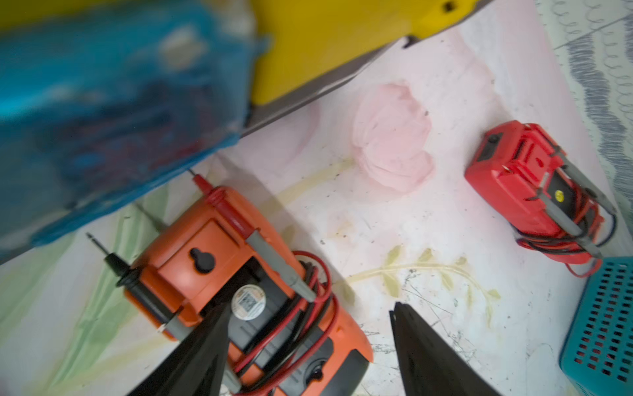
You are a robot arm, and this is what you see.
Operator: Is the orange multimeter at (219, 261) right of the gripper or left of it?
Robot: left
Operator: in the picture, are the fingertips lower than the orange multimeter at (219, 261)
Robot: yes
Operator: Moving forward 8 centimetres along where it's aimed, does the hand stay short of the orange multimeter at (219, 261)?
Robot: no
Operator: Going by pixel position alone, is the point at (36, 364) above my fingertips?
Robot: no
